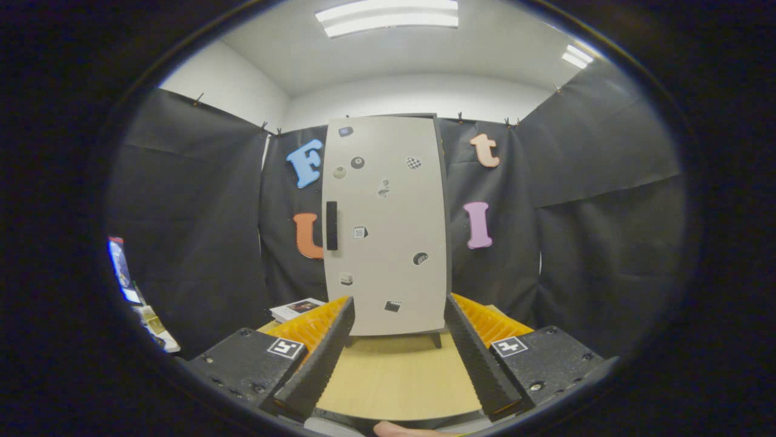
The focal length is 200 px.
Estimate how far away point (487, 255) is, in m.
0.849
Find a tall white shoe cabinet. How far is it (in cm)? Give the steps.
Position in the image: (388, 224)
Edge pixels: (321, 228), (445, 222)
Size in the image = √((445 - 321)² + (228 - 222)²) = 124 px
Physical size ≈ 28.7 cm
Distance from the camera = focal length × physical size / size in the image = 200 × 28.7 / 124 = 46.3 cm
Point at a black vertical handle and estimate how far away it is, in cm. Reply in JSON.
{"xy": [331, 226], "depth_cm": 43.1}
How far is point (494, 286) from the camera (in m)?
0.840
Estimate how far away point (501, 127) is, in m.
0.843
